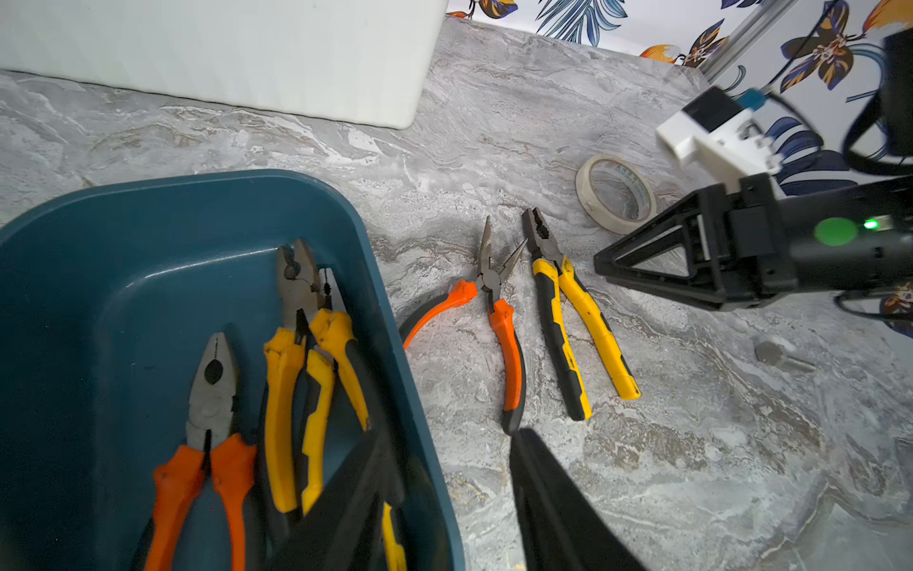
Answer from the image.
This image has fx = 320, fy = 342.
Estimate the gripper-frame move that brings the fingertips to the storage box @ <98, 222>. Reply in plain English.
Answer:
Using the gripper's own axes, the move from the fingertips to the storage box @ <98, 222> is 18.3cm to the left, 3.3cm up and 9.6cm forward.
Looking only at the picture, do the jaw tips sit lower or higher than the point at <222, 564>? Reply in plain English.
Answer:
In the picture, the jaw tips appear higher than the point at <222, 564>.
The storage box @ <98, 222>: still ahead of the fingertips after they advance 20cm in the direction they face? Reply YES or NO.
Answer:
NO
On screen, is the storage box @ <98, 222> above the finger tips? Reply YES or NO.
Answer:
YES.
